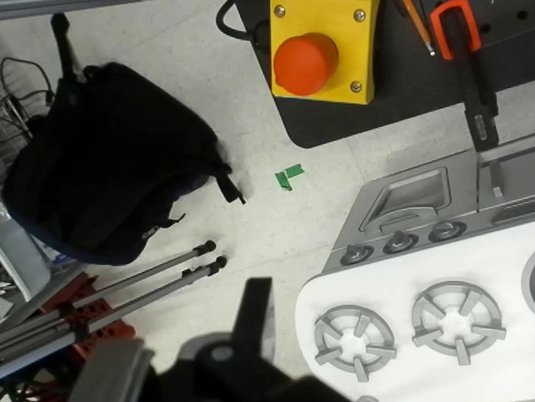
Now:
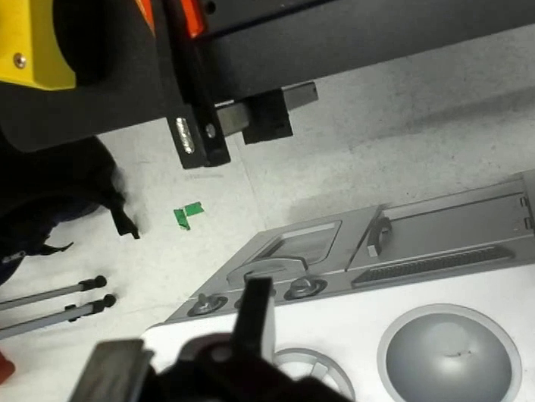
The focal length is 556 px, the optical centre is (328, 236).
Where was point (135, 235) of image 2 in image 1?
[241, 200]
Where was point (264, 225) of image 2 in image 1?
[362, 178]
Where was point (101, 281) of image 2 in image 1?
[212, 245]
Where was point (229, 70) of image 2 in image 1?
[492, 72]
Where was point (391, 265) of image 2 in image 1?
[522, 202]
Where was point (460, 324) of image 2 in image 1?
out of view
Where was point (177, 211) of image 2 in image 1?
[279, 174]
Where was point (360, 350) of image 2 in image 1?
[506, 277]
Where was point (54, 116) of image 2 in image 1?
[333, 119]
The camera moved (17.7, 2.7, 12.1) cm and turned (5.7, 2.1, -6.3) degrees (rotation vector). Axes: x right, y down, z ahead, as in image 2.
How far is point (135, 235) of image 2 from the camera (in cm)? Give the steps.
In image 1: (241, 200)
Lens distortion: small
Without the rotation = (241, 200) rotated by (-5.7, -2.1, 6.3) degrees = (222, 245)
Parallax in x = 222 − 135 = 87 px
Pixels from centre = 222 − 328 = -106 px
Depth = (focal length × move right − pixels from centre × move ahead) / parallax = (556 × 17.7 − (-106) × 12.1) / 87 = (9841.2 − (-1282.6)) / 87 = 11123.8 / 87 = 127.9 cm
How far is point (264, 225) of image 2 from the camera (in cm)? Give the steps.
In image 1: (362, 178)
Lens distortion: small
Without the rotation = (362, 178) rotated by (-5.7, -2.1, 6.3) degrees = (345, 236)
Parallax in x = 345 − 264 = 81 px
Pixels from centre = 345 − 328 = 17 px
Depth = (focal length × move right − pixels from centre × move ahead) / parallax = (556 × 17.7 − 17 × 12.1) / 81 = (9841.2 − 205.7) / 81 = 9635.5 / 81 = 119.0 cm
